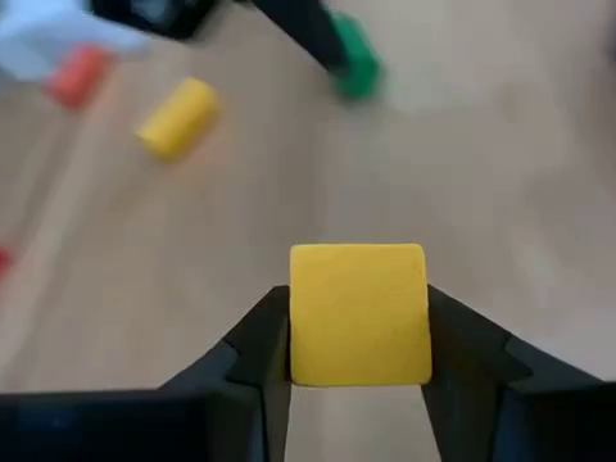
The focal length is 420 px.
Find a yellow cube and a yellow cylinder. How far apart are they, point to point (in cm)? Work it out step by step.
Yellow cube: pixel (361, 333), depth: about 8.7 cm
Yellow cylinder: pixel (177, 122), depth: about 30.1 cm
Difference in the image plane: about 14.7 cm
Depth difference = 30.1 - 8.7 = 21.4 cm
Distance = sqrt(difference in the image plane^2 + depth difference^2) = sqrt(14.7^2 + 21.4^2) = 26.0 cm
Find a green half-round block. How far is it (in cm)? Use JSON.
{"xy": [357, 81], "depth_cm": 27.1}
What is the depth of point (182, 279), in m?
0.250
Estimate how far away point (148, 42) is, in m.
0.432
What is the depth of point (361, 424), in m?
0.178
